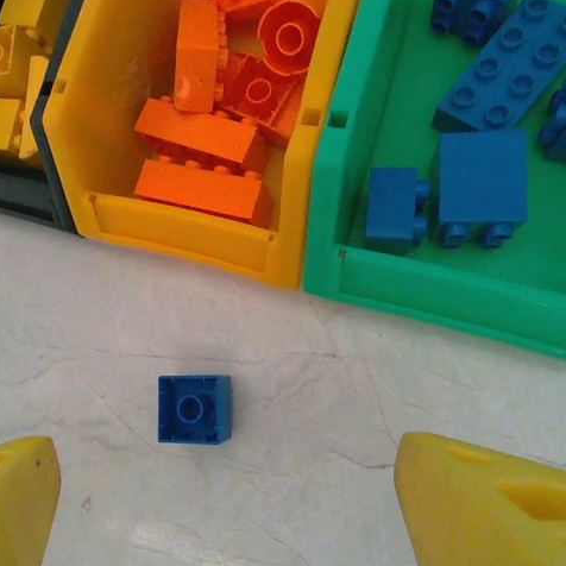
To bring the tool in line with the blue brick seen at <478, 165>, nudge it right.
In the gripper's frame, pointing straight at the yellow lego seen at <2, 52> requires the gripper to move up.
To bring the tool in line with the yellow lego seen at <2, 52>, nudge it left.
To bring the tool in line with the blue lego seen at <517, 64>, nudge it right.
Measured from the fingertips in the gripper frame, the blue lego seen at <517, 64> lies 12.8 cm to the right, 6.9 cm up and 15.5 cm forward.
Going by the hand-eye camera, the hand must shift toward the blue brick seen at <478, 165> up.
